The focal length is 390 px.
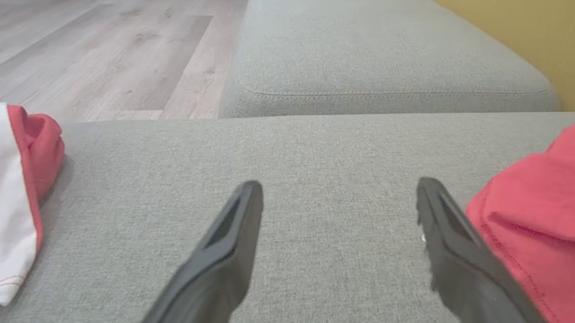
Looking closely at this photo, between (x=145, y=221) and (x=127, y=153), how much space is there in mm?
108

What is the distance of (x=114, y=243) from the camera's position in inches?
10.47

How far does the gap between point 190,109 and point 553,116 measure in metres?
1.063

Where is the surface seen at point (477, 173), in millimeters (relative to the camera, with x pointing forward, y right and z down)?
(305, 157, 10)

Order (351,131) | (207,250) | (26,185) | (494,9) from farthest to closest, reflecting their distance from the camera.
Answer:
(494,9) → (351,131) → (26,185) → (207,250)

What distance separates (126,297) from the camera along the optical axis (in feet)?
0.753

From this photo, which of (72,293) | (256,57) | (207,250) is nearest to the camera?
(207,250)

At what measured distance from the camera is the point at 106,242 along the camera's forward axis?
268 millimetres

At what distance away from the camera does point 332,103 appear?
0.568 metres

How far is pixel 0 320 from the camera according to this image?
0.224 metres

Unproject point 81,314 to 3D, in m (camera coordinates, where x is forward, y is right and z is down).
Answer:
(0.223, -0.110, 0.083)

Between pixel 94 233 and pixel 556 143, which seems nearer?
pixel 556 143

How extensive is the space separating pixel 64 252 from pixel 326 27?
606mm

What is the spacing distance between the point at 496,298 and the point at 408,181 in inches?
9.57

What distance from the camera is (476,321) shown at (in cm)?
6.9

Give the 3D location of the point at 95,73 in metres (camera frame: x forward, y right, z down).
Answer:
(1.552, -0.714, -0.334)

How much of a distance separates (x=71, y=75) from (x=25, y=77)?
15.8 cm

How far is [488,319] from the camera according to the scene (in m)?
0.064

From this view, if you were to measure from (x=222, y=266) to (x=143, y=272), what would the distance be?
18.5cm

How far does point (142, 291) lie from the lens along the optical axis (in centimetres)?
23.2

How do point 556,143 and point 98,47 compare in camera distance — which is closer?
point 556,143

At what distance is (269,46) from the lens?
0.684 meters

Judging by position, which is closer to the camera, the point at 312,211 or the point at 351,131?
the point at 312,211
